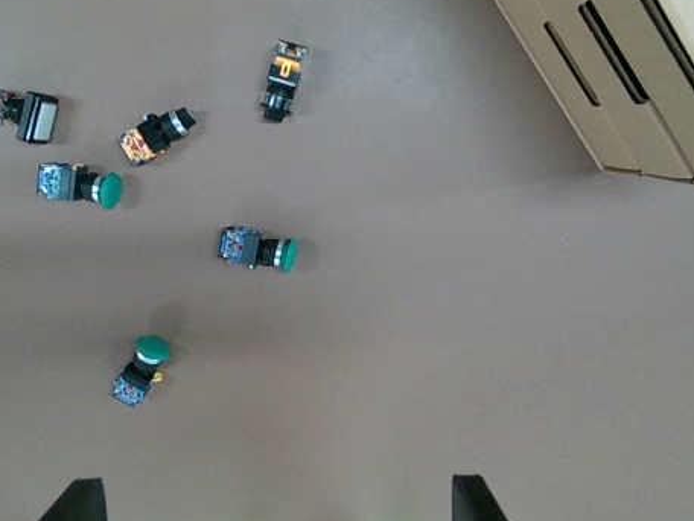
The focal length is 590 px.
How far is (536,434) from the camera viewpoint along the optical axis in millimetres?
702

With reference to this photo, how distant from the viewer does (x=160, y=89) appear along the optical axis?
60.5 centimetres

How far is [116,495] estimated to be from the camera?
0.708 m

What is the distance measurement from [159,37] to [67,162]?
0.165 m

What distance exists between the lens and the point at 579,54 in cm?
50.4

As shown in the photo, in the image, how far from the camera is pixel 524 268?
0.658 m

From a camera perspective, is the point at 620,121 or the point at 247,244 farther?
the point at 247,244

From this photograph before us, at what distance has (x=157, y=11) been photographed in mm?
589

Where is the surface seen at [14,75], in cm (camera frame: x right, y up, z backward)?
(-34.7, 19.3, -59.8)

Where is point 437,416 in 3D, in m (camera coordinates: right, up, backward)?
(0.106, -0.184, -0.694)

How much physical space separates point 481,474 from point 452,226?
12.06 inches

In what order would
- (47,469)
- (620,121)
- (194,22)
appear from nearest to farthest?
1. (620,121)
2. (194,22)
3. (47,469)

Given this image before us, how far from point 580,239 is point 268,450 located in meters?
0.431

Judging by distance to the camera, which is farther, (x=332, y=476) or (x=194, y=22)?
(x=332, y=476)

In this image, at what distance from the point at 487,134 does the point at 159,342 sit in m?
0.422

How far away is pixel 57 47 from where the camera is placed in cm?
59.4

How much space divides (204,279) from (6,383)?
275 mm

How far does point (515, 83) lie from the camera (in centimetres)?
61.4

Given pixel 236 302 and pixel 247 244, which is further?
pixel 236 302

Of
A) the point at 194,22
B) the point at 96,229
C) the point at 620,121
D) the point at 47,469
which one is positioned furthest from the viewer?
the point at 47,469

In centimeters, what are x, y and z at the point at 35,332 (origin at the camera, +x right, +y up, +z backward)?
(-36.0, -8.4, -66.0)

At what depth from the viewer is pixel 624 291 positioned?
26.22 inches

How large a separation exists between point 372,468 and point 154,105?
0.483 meters
